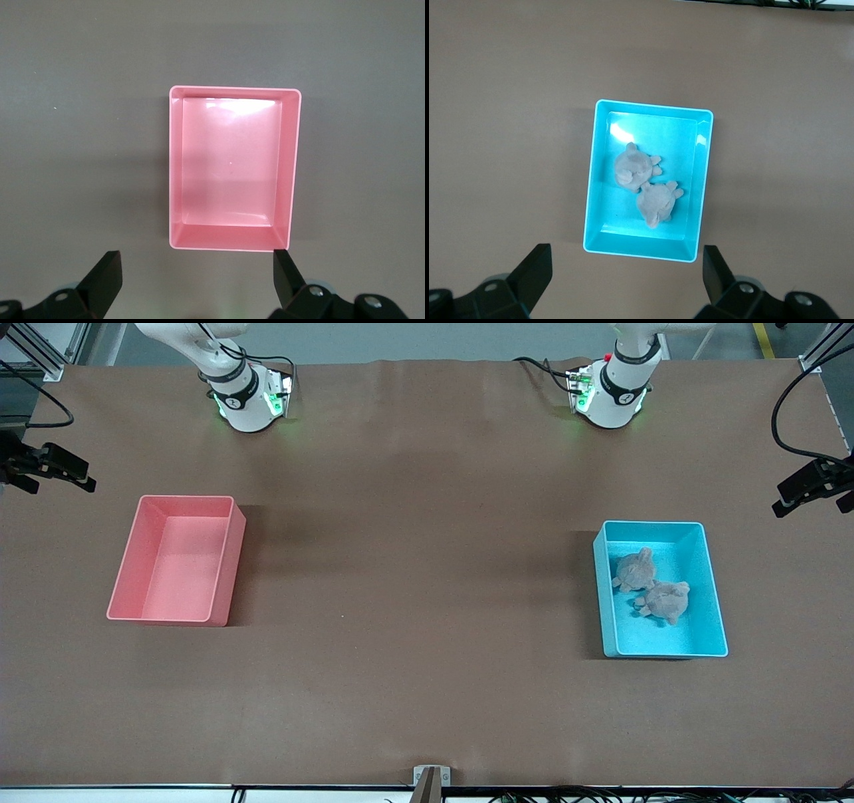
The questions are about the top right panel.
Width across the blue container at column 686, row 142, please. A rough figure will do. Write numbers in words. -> Two hundred forty-six millimetres.
